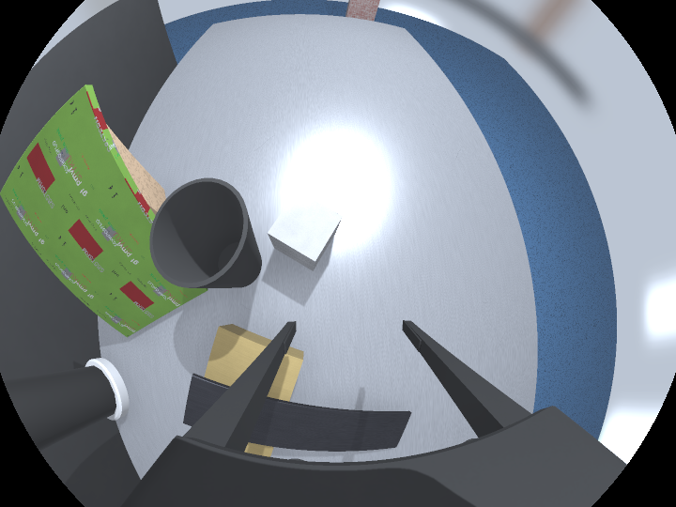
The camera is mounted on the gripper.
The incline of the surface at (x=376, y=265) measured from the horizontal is 0 degrees.
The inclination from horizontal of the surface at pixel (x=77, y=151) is 56 degrees.
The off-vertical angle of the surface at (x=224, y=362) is 90 degrees.
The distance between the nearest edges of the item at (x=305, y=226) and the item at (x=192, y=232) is 12 millimetres.
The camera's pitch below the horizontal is 73 degrees.
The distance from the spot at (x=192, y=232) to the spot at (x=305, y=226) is 102 millimetres.
